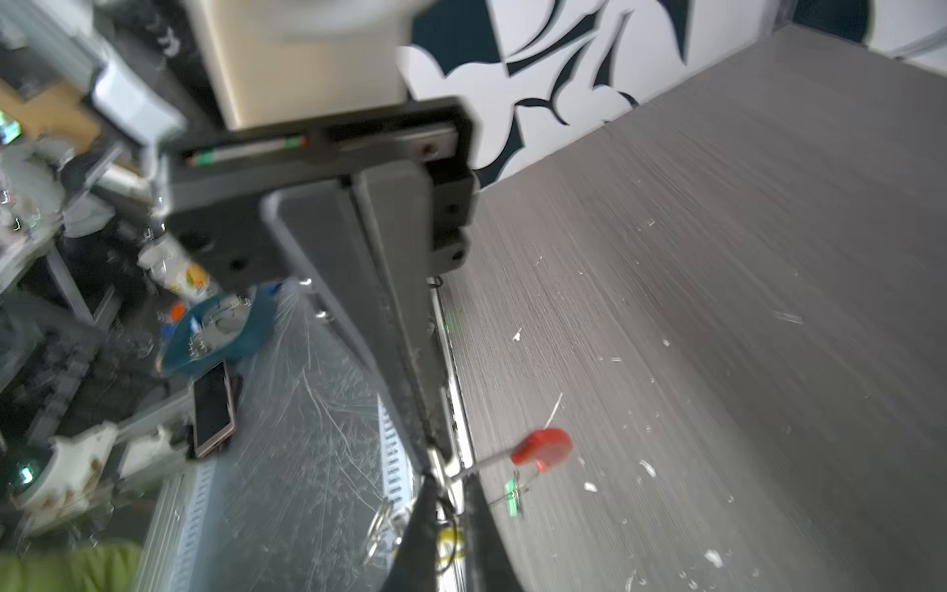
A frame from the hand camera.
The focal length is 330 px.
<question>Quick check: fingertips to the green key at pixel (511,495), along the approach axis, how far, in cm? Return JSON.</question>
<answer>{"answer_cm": 17.9}</answer>
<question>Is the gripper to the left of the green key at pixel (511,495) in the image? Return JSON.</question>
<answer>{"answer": true}</answer>
